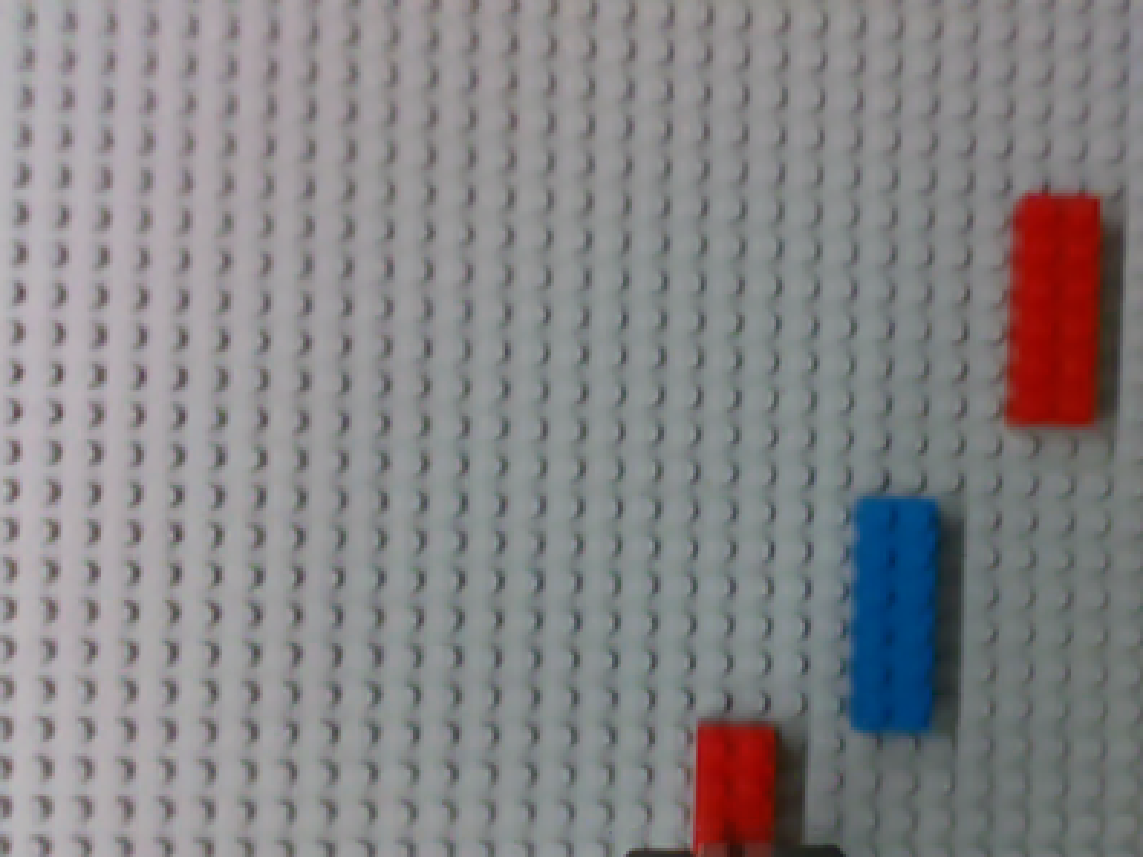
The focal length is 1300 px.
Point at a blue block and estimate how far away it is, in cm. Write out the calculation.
Position in the image: (899, 520)
Edges: (891, 732), (897, 501)
Apparent size = sqrt((897 - 891)**2 + (732 - 501)**2) = 231 px
Physical size ~ 4.6 cm
Distance from the camera = focal length * physical size / apparent size = 1300 * 4.6 / 231 = 25.9 cm
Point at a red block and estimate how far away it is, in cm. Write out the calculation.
Position in the image: (1057, 217)
Edges: (1050, 424), (1060, 196)
Apparent size = sqrt((1060 - 1050)**2 + (424 - 196)**2) = 228 px
Physical size ~ 4.6 cm
Distance from the camera = focal length * physical size / apparent size = 1300 * 4.6 / 228 = 26.2 cm
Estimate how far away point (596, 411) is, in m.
0.267
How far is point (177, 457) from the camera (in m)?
0.260
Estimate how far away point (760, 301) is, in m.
0.270
